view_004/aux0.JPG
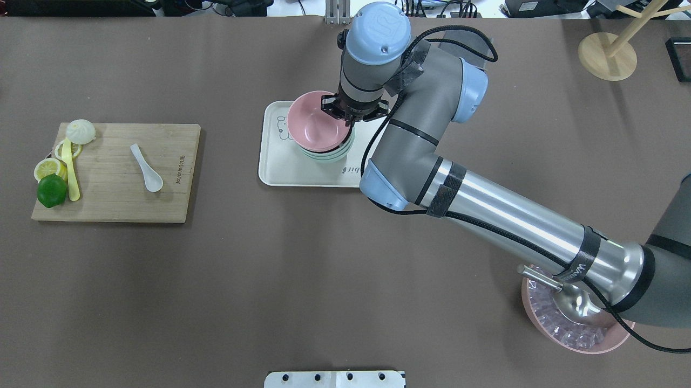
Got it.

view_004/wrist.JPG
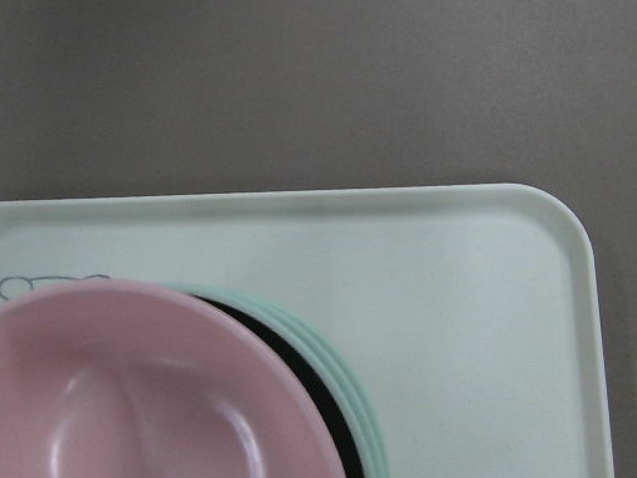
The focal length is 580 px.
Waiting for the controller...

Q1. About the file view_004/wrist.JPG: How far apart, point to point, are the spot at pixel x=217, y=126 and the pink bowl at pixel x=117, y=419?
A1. 14 centimetres

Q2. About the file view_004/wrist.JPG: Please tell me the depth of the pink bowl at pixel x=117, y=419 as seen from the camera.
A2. 22 centimetres

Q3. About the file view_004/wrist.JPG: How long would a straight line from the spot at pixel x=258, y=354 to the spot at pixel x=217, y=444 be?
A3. 5 centimetres

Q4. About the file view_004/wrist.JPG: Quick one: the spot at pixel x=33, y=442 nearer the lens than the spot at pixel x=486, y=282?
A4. yes

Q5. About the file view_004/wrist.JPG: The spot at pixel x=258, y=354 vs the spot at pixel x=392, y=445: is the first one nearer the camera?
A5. yes

